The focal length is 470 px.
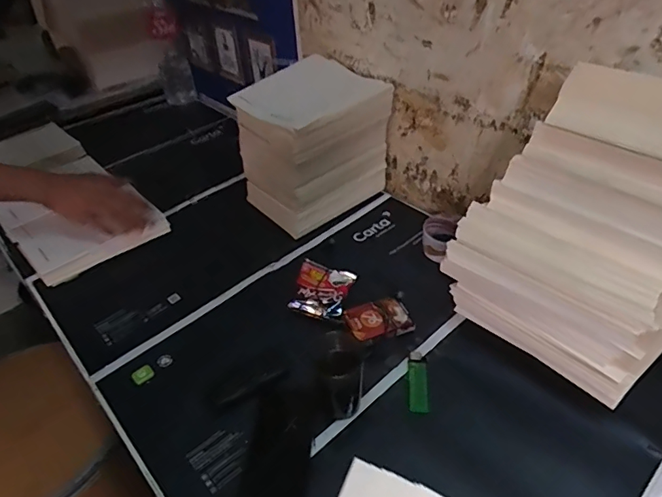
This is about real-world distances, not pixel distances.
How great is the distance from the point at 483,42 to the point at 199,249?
2.194 ft

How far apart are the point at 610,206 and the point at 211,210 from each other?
73.6 cm

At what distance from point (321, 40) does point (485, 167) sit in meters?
0.396

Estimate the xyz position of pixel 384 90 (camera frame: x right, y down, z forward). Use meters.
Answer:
(0.091, -0.267, 0.803)

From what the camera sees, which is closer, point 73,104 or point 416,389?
point 416,389

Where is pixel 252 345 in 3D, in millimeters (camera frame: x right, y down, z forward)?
(-115, 143, 700)

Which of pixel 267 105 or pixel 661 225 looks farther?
pixel 267 105

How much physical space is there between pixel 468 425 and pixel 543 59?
472mm

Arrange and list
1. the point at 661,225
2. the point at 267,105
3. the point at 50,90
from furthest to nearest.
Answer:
the point at 50,90 → the point at 267,105 → the point at 661,225

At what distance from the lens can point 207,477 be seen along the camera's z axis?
54.3cm

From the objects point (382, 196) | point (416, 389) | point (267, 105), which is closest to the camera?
point (416, 389)

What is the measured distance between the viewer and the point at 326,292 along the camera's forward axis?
2.399 ft

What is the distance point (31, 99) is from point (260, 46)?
2.649 feet

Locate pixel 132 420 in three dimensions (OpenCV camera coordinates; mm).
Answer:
(-261, 226, 624)

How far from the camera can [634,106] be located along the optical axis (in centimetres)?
45.5

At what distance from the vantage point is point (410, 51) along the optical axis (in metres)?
0.771

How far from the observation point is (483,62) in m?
0.678

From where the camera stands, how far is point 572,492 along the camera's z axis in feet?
1.639

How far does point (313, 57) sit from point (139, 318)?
22.06 inches

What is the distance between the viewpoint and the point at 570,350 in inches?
20.50

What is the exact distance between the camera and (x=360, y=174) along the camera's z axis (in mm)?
893

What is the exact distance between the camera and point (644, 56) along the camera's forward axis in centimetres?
53.0
